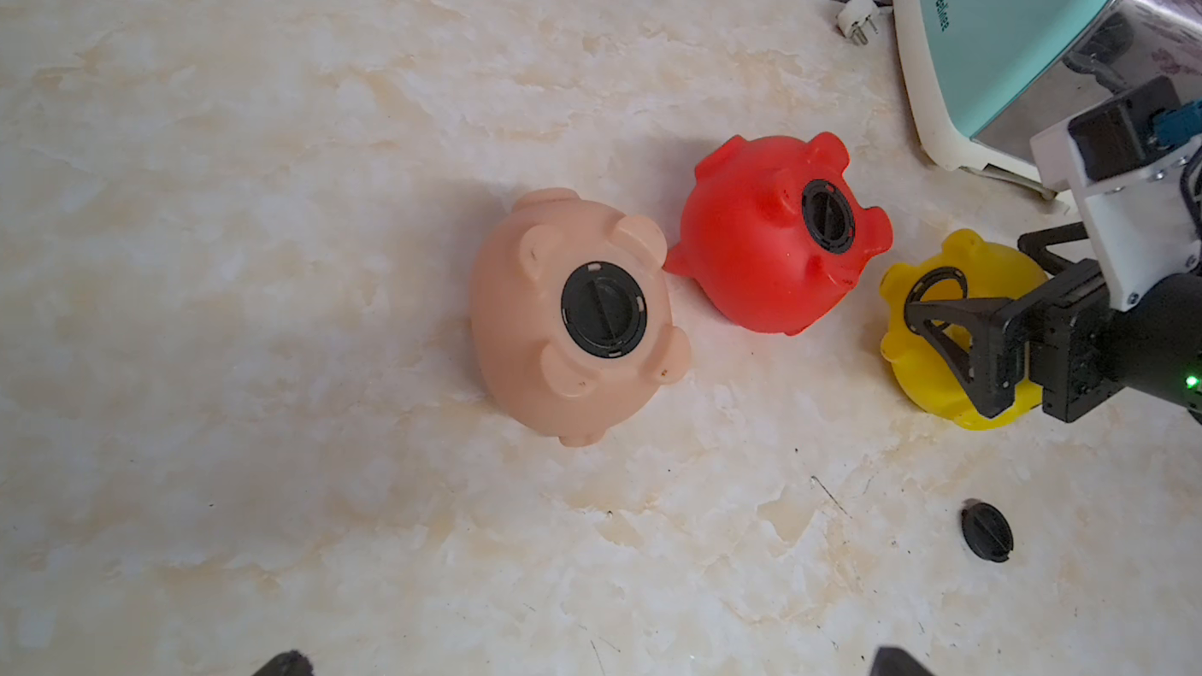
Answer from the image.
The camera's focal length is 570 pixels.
Estimate the camera's range to the red piggy bank.
(A) 32.1 cm
(B) 22.4 cm
(A)
I'm about to grab the red piggy bank. How wide is it?
(A) 3.3 cm
(B) 11.5 cm
(C) 6.1 cm
(D) 1.8 cm
(B)
